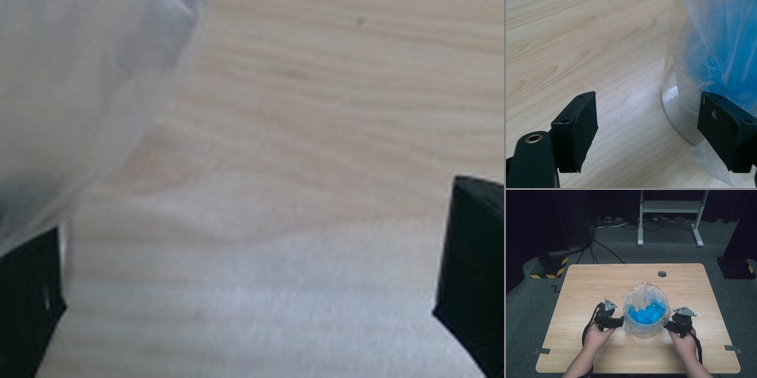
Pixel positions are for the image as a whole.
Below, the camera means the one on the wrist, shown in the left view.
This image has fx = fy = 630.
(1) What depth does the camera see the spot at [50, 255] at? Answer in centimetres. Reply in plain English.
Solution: The spot at [50, 255] is at a depth of 10.3 centimetres.
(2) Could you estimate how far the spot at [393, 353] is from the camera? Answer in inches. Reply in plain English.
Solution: The z-distance from the camera to the spot at [393, 353] is 5.9 inches.
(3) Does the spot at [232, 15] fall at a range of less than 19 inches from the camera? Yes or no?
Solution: yes
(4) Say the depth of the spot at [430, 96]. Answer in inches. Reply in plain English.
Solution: The camera sees the spot at [430, 96] at a depth of 7.7 inches.
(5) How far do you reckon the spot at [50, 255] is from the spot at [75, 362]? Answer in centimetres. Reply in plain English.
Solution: The 3D distance between the spot at [50, 255] and the spot at [75, 362] comes to 5.0 centimetres.
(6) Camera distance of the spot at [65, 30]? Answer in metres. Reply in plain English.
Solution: The spot at [65, 30] is at a depth of 0.184 metres.
